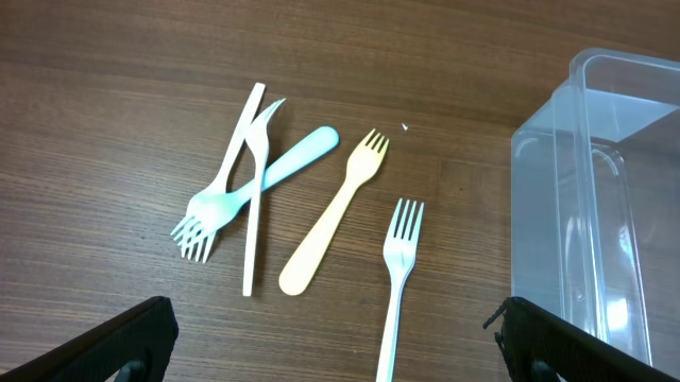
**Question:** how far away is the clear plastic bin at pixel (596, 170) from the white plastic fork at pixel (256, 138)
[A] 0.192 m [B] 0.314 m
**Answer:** B

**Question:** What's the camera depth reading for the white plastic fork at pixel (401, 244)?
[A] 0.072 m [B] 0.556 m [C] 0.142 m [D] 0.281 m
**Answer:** D

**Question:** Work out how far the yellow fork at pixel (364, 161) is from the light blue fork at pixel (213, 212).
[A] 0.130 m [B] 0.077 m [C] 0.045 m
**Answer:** A

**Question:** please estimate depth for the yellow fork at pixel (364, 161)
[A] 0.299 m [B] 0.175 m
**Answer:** A

